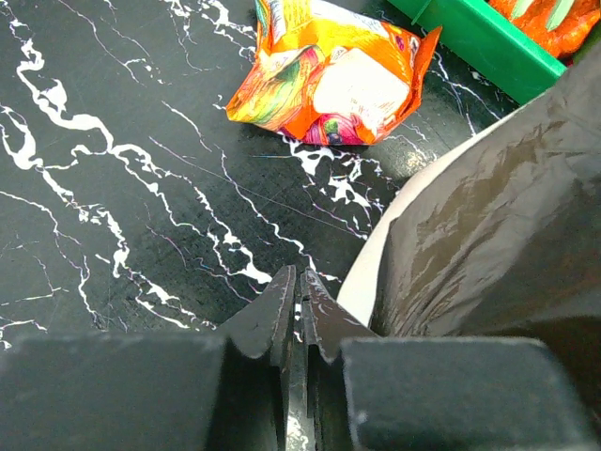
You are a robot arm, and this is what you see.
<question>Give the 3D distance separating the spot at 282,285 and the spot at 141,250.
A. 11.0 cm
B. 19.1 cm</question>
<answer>B.</answer>
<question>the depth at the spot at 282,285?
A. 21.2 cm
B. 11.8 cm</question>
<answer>B.</answer>
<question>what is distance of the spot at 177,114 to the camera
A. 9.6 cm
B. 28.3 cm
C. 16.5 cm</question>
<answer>B.</answer>
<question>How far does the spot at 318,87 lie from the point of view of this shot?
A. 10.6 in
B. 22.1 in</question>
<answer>A.</answer>
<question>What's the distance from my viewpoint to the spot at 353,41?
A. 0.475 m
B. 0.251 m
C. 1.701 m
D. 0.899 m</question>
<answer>B.</answer>
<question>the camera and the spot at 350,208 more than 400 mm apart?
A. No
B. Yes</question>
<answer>A.</answer>
